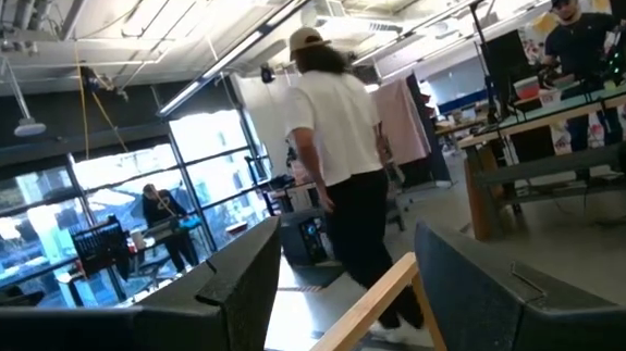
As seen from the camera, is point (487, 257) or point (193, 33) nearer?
point (487, 257)

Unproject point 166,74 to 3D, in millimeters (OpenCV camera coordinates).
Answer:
(-1871, -1291, 4585)

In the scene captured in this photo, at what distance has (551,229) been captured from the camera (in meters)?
2.50

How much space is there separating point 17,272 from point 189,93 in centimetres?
265.7

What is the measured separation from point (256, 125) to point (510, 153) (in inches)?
132.08

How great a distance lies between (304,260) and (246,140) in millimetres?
2210

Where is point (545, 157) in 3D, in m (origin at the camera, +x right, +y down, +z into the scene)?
(1.600, -0.128, 2.385)

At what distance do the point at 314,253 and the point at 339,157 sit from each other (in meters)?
2.10

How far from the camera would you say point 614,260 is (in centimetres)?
186.8

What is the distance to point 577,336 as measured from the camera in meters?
0.05

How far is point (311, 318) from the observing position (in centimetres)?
230.3

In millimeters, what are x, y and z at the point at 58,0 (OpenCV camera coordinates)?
(-2004, -1380, 2842)

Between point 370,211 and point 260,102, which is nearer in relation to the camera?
point 370,211

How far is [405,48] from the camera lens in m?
4.95

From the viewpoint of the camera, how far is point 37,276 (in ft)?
11.68

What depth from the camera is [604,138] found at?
8.104 ft

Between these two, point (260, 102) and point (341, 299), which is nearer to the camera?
point (341, 299)

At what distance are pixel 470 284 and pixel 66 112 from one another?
4888mm

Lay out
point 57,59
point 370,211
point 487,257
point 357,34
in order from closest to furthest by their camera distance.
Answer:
point 487,257
point 370,211
point 57,59
point 357,34

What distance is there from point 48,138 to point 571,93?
4.78 m

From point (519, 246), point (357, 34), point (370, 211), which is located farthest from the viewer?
point (357, 34)

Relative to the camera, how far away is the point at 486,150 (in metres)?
2.72

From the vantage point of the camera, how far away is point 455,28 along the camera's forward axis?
15.179 feet
